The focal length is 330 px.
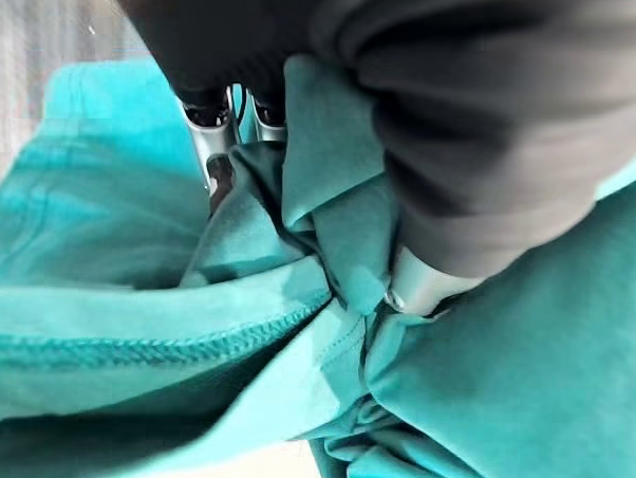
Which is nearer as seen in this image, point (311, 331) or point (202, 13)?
point (202, 13)

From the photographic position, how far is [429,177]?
0.063 m

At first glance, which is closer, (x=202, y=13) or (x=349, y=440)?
(x=202, y=13)

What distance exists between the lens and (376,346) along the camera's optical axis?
101mm

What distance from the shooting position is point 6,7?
389mm

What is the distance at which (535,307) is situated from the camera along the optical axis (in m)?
0.091

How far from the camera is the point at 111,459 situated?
0.066 metres

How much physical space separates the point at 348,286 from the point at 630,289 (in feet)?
0.240

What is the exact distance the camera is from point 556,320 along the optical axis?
89 mm

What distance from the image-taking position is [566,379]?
3.43 inches

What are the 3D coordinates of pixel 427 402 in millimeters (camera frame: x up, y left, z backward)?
(-48, -32, -95)

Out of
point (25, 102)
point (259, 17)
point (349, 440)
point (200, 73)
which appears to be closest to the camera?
point (259, 17)

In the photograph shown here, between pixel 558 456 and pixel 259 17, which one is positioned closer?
pixel 259 17

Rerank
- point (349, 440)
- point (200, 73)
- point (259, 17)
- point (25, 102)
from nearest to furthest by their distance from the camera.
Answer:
point (259, 17), point (200, 73), point (349, 440), point (25, 102)

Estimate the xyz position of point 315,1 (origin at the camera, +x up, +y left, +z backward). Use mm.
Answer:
(37, 0, -54)

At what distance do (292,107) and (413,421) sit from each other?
0.312 ft

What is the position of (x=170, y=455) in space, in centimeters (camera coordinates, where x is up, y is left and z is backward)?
(-4.7, 3.2, -7.0)

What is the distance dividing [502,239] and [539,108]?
0.085 feet

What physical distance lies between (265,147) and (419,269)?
5.8 centimetres

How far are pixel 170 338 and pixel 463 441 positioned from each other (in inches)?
3.39

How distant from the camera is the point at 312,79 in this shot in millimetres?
78

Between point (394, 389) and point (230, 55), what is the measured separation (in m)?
0.101

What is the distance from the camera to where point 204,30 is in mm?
70
